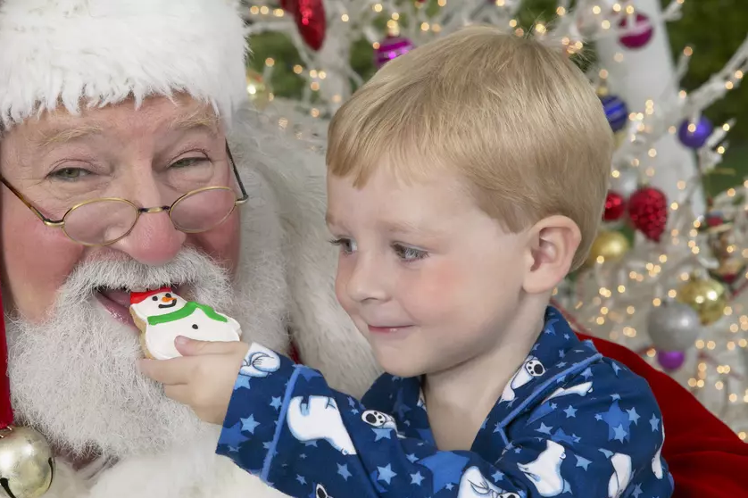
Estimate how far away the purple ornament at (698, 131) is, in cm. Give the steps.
Edge pixels: (705, 116), (684, 145)
Actual size ≈ 11.9 cm
Apparent size = sqrt((705 - 684)^2 + (145 - 116)^2) = 36 px
Focal length ≈ 920 px
Depth = focal length * actual size / apparent size = 920 * 11.9 / 36 = 304.1 cm
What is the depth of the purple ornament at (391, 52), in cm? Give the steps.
Edge pixels: (374, 62), (412, 41)
Actual size ≈ 11.8 cm
Apparent size = sqrt((412 - 374)^2 + (62 - 41)^2) = 43 px
Depth = focal length * actual size / apparent size = 920 * 11.8 / 43 = 252.5 cm
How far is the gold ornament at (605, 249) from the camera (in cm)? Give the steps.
Edge pixels: (591, 247), (629, 247)
Actual size ≈ 12.3 cm
Apparent size = 629 - 591 = 38 px
Depth = focal length * actual size / apparent size = 920 * 12.3 / 38 = 297.8 cm
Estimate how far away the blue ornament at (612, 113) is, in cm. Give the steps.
Edge pixels: (607, 95), (619, 131)
Actual size ≈ 11.7 cm
Apparent size = sqrt((619 - 607)^2 + (131 - 95)^2) = 38 px
Depth = focal length * actual size / apparent size = 920 * 11.7 / 38 = 283.3 cm
